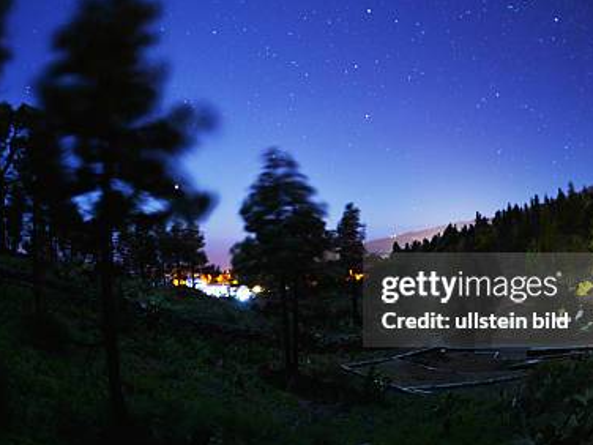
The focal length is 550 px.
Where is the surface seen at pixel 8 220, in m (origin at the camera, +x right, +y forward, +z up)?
(-11.09, 20.73, 0.10)

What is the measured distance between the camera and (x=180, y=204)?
15659 mm

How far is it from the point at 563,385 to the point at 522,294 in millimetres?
42187

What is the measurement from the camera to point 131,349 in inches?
1018

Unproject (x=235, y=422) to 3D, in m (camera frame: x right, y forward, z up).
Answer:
(-1.93, 17.50, -6.23)

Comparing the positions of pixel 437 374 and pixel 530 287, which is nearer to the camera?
pixel 437 374

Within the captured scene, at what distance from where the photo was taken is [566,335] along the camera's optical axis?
4388cm

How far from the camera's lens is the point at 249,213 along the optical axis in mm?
29755

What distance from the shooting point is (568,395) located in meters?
17.3

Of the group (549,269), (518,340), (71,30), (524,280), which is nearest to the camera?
(71,30)

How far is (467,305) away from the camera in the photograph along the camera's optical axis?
53202 millimetres

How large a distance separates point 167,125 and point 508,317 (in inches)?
1779

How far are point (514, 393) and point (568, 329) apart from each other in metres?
27.6

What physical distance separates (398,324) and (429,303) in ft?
23.2

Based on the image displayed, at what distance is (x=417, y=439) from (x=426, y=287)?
45.7 meters

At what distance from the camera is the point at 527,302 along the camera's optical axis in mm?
58599

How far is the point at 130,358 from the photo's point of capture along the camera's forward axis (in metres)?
24.0

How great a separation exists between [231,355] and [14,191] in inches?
653

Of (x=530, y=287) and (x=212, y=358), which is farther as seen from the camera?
(x=530, y=287)

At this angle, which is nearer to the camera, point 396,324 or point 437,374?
point 437,374

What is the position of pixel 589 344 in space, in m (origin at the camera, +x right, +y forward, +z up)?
(19.05, 37.10, -7.92)

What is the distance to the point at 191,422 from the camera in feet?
51.7

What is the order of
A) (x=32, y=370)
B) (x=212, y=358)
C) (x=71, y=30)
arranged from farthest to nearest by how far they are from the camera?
1. (x=212, y=358)
2. (x=32, y=370)
3. (x=71, y=30)
